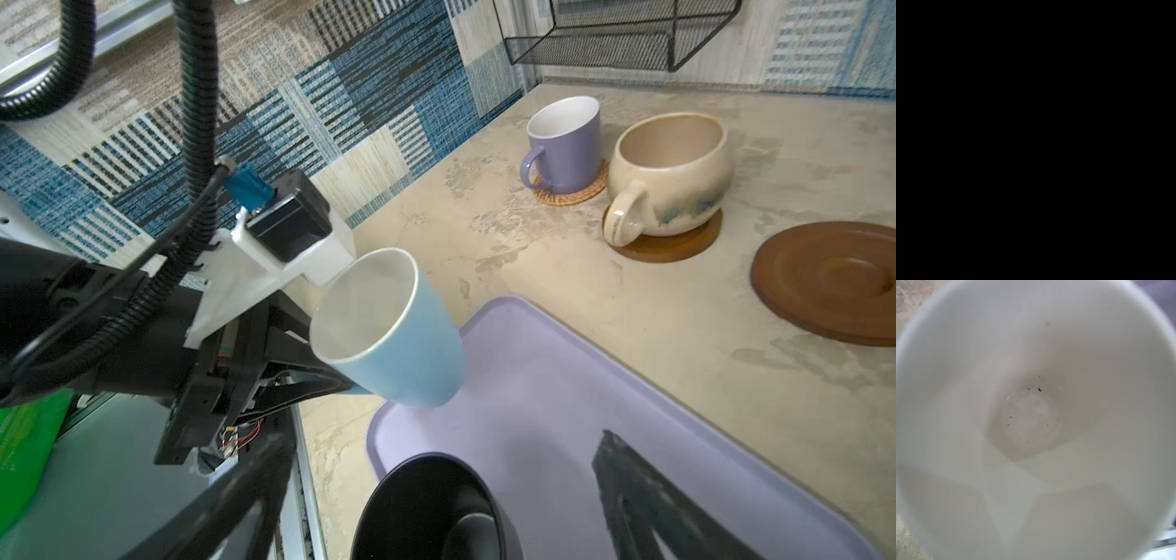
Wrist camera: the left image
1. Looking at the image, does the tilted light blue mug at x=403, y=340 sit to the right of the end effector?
No.
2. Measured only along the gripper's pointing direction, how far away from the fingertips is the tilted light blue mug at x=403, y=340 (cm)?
Approximately 8.8 cm.
